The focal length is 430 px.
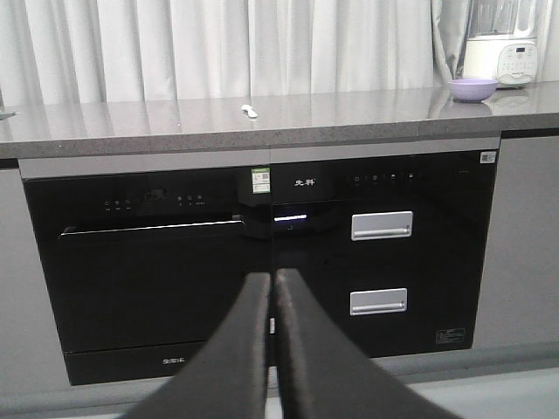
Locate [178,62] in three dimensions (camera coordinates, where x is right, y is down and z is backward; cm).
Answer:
(-32.8, -47.0, -157.7)

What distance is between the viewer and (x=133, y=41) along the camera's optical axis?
5.098ft

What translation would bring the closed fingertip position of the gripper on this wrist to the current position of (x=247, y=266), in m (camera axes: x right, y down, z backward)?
(-0.060, 0.168, -1.052)

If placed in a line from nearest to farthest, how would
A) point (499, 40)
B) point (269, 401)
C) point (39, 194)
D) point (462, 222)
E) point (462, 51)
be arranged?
point (39, 194)
point (462, 222)
point (269, 401)
point (499, 40)
point (462, 51)

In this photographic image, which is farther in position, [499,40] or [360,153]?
[499,40]

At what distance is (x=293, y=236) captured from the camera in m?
1.157

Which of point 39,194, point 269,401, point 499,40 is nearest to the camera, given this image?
point 39,194

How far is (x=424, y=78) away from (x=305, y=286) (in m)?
1.727

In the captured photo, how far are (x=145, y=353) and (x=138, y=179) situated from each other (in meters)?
0.512

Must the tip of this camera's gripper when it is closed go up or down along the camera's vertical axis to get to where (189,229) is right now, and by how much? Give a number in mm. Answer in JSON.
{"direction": "down", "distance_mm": 60}

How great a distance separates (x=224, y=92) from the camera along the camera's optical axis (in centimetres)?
162.8

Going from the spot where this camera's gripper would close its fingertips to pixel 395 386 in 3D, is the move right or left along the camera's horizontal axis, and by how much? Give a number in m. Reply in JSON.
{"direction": "right", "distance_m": 0.018}

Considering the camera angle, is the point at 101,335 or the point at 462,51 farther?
the point at 462,51

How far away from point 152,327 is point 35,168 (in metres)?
0.513

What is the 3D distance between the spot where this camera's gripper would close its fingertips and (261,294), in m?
0.018

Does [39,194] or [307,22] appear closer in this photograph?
[39,194]

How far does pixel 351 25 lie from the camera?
1612mm

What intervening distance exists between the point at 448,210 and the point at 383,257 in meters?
0.212

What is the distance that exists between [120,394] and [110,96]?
1.006 metres

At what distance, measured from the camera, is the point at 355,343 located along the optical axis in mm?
1301

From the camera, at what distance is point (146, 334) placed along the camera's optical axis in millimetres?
1211

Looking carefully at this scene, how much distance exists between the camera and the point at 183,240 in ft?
3.667

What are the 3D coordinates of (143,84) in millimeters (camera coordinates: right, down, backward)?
(-460, -397, -1601)

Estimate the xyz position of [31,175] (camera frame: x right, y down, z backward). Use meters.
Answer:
(-0.558, -0.040, -1.032)

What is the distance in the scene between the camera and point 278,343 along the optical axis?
114mm

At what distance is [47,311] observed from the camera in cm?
115.3

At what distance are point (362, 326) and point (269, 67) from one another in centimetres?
95.5
